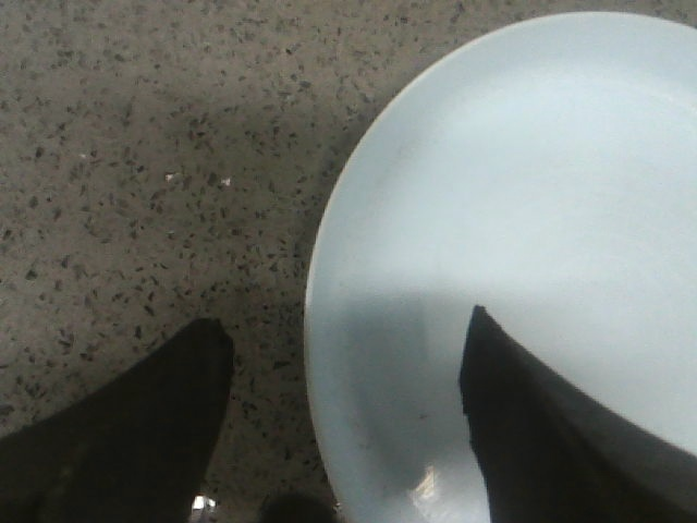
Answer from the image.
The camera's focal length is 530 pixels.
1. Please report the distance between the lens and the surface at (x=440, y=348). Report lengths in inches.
It's roughly 6.2 inches from the lens.
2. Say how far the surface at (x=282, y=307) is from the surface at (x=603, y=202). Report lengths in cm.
Roughly 10.8 centimetres in a straight line.
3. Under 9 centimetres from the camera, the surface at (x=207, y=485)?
no
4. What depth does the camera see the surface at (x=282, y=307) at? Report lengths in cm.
15.5 centimetres.
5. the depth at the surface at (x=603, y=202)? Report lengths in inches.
Close to 6.8 inches.
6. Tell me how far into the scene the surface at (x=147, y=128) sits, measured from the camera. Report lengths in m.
Roughly 0.160 metres.
